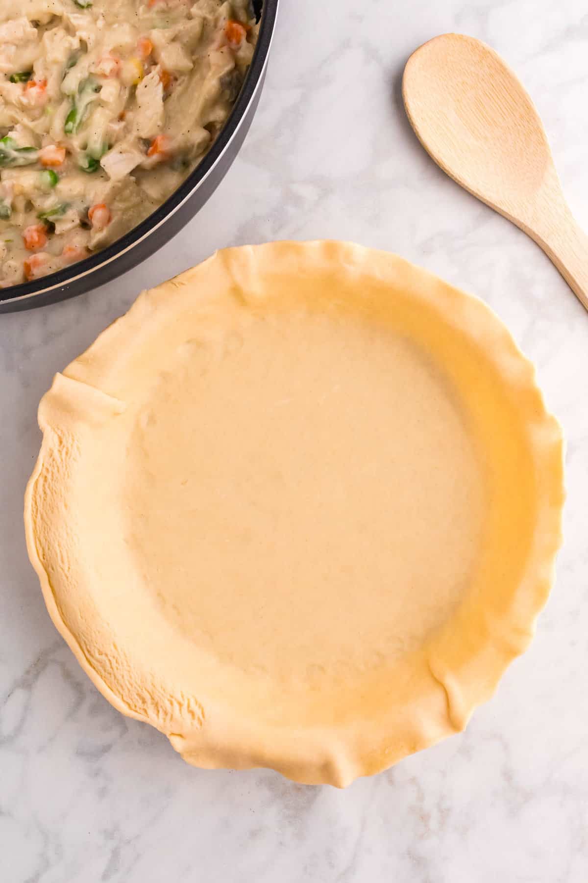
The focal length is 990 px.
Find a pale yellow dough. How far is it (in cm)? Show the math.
Location: (298, 507)
Edge pixels: (131, 714), (474, 299)
Apparent size = √((474 - 131)² + (714 - 299)²) = 538 px
Physical size ≈ 25.5 cm
Distance = focal length · physical size / apparent size = 990 · 25.5 / 538 = 46.9 cm
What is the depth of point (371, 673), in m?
0.467
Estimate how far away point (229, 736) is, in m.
0.450
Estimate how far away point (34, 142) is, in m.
0.455
